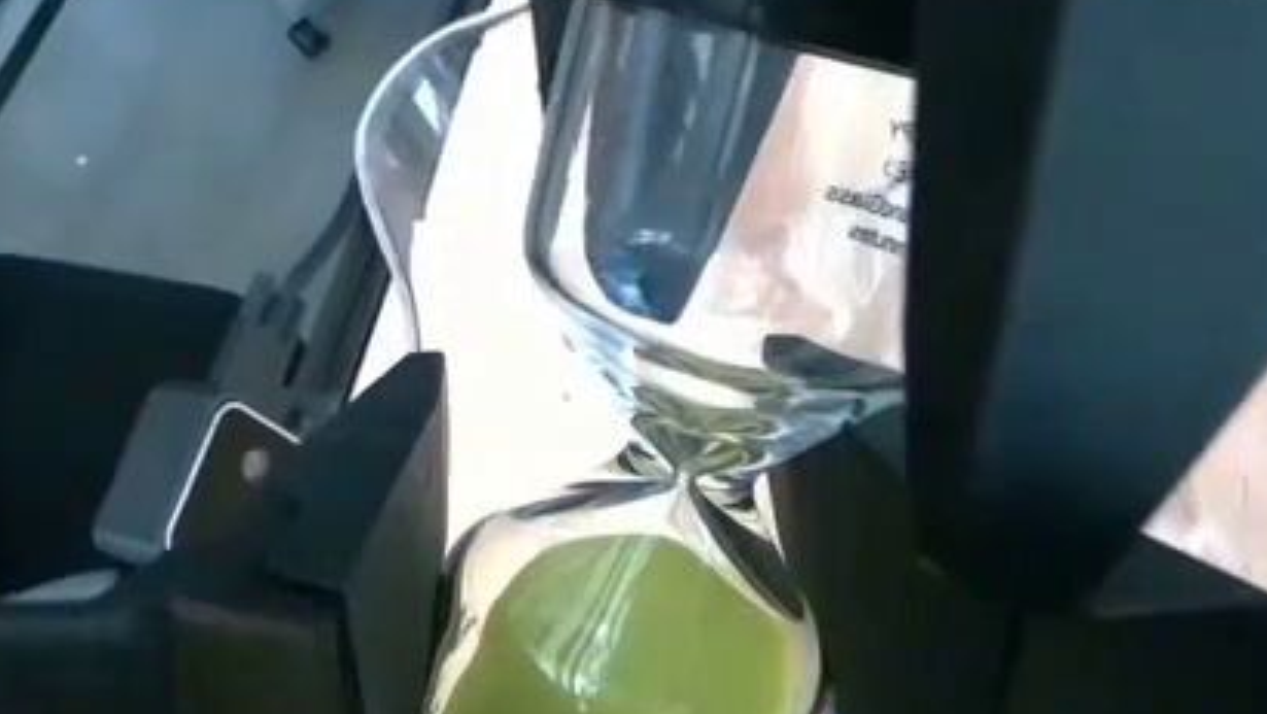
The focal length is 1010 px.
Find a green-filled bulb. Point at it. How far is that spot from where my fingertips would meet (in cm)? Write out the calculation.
Where the fingertips would meet: at (627, 389), depth: about 10.9 cm
Green-filled bulb: at (638, 669), depth: about 7.8 cm
Ahead = object depth - fingertip depth = 7.8 - 10.9 = -3.1 cm
Right of the fingertips: about -0.2 cm
Down from the fingertips: about 1.7 cm
Straight-line distance = sqrt(ahead^2 + right^2 + down^2) = sqrt((-3.1)^2 + (-0.2)^2 + 1.7^2) = 3.5 cm
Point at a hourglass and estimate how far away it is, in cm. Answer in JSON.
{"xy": [718, 190], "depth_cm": 7.3}
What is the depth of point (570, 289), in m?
0.081
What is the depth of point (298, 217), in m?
1.433
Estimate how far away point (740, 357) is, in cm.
7.5
